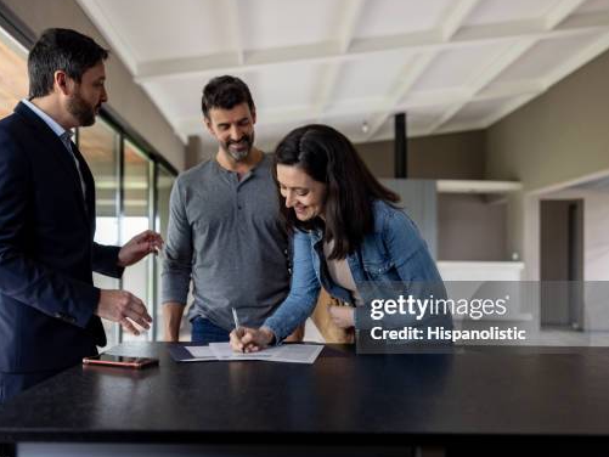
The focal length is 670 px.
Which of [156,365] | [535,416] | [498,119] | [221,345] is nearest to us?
[535,416]

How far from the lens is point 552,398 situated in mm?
1213

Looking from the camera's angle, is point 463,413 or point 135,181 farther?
point 135,181

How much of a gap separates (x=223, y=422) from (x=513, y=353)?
1.00 m

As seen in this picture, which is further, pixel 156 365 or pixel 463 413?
pixel 156 365

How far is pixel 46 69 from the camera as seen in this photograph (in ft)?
5.65

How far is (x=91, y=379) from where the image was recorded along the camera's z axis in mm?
1344

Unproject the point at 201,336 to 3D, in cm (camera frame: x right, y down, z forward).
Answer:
(-38, 39, 241)

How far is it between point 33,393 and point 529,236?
32.2 feet

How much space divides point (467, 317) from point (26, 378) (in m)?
1.07

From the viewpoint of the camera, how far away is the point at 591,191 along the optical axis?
31.7ft

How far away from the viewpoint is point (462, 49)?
729 cm

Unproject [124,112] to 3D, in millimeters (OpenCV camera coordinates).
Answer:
(-1483, -957, 5461)

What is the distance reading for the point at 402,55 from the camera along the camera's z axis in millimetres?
7050

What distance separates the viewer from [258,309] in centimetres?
237

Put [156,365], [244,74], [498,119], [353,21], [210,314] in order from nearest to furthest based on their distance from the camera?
[156,365] → [210,314] → [353,21] → [244,74] → [498,119]

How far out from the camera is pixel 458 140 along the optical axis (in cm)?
1228

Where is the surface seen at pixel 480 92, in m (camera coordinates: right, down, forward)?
(2.42, -1.86, 9.22)

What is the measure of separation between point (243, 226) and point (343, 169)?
0.69 meters

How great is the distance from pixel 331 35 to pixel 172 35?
1.48 metres

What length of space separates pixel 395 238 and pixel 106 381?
0.86 m

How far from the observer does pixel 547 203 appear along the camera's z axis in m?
12.7

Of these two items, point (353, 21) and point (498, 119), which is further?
point (498, 119)
